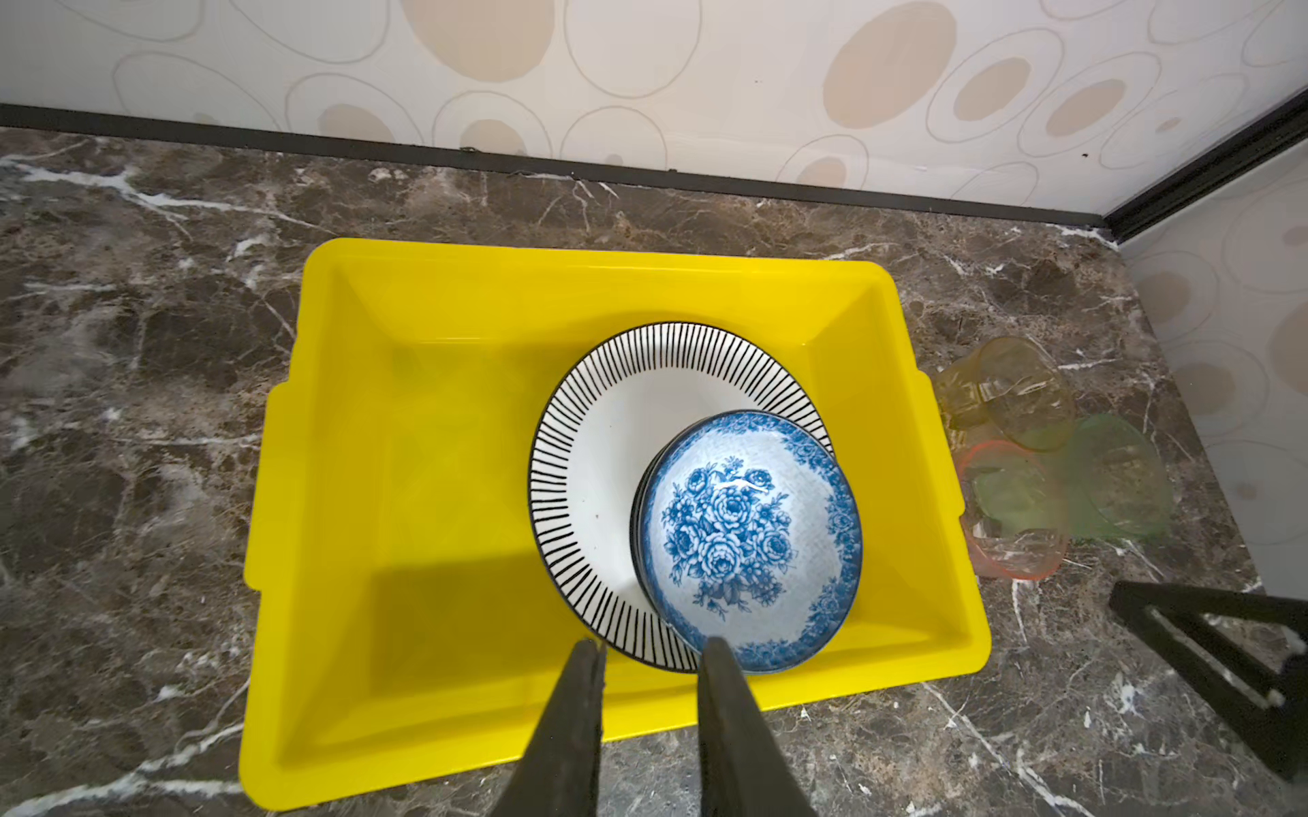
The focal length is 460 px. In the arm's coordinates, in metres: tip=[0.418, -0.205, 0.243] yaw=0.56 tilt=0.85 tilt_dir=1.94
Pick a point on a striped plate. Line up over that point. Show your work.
Striped plate: at (608, 424)
Where the gripper would land: (571, 622)
Gap right in the picture ≈ 0.016 m
Gap up in the picture ≈ 0.115 m
Picture right, in the arm's axes = (cos(yaw), sin(yaw)) = (cos(0.56), sin(0.56)) = (0.847, 0.531)
Picture up, in the arm's axes = (-sin(yaw), cos(yaw)) = (-0.531, 0.847)
Move = gap right · picture right + gap up · picture up = 0.016 · (0.847, 0.531) + 0.115 · (-0.531, 0.847) = (-0.048, 0.106) m
Goal = tip + move = (0.418, -0.205) + (-0.048, 0.106) = (0.370, -0.099) m
Length of the move = √((-0.048)² + 0.106²) = 0.116 m
Already lined up (within 0.02 m)? 0.116 ≥ 0.02, so no
